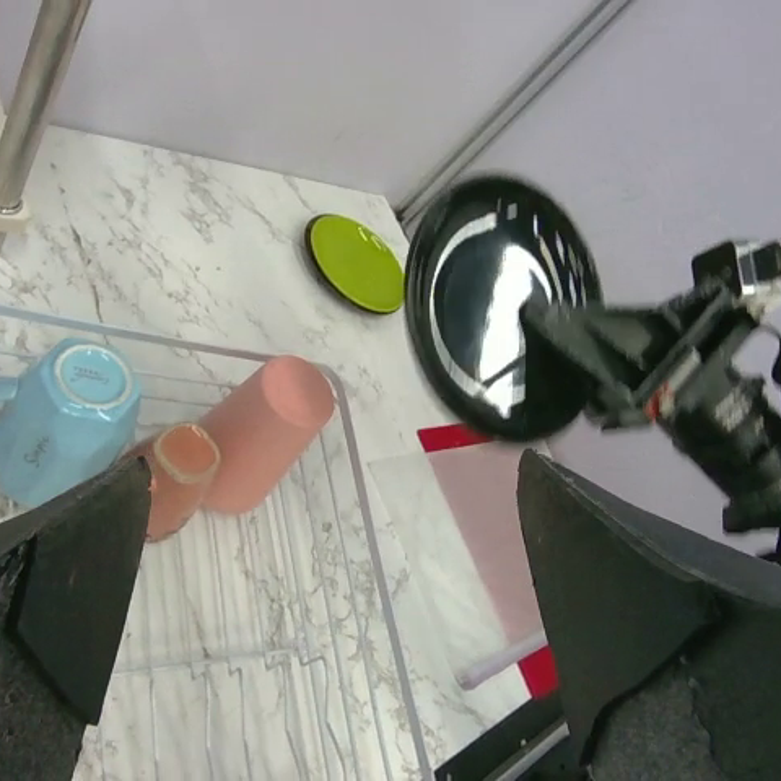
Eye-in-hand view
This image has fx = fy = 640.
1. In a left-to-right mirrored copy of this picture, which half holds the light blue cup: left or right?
right
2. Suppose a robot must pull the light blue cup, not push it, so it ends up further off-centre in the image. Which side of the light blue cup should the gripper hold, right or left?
left
